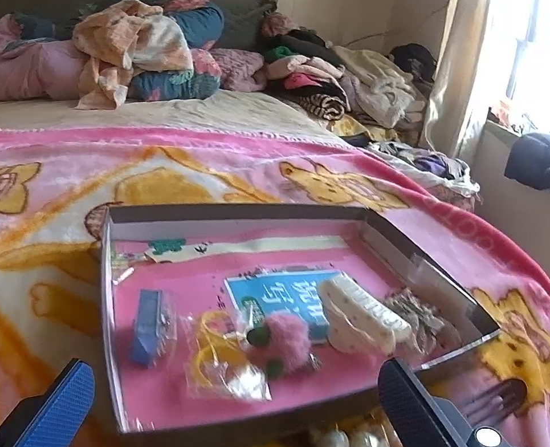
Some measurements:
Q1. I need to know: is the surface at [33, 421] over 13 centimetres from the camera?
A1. No

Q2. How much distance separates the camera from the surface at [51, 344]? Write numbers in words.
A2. Nineteen centimetres

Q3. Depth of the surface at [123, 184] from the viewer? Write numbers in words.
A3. Forty-three centimetres

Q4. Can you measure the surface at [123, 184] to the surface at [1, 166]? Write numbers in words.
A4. Twenty-two centimetres

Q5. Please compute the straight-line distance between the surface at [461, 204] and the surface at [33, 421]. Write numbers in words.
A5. One hundred fifty-eight centimetres

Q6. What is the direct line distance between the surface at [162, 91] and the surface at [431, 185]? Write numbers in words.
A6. One hundred eight centimetres

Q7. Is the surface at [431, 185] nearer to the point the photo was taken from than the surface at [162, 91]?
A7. No

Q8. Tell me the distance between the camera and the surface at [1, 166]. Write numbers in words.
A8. Forty-one centimetres

